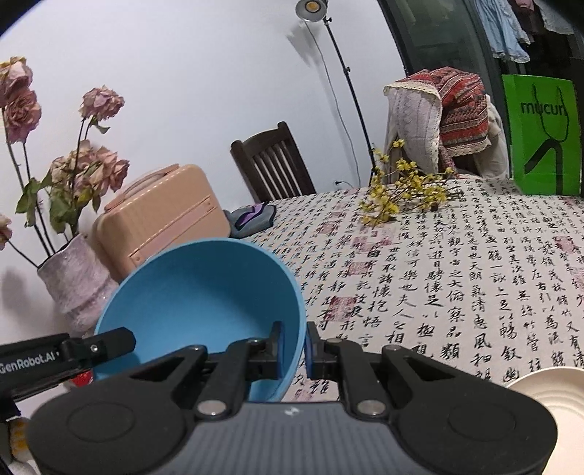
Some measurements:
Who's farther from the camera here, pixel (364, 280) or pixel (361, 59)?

pixel (361, 59)

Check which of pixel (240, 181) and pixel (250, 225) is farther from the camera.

pixel (240, 181)

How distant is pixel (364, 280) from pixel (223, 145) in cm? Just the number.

79.7

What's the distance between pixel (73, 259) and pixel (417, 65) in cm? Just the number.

213.3

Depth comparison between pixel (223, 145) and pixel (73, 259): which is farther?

pixel (223, 145)

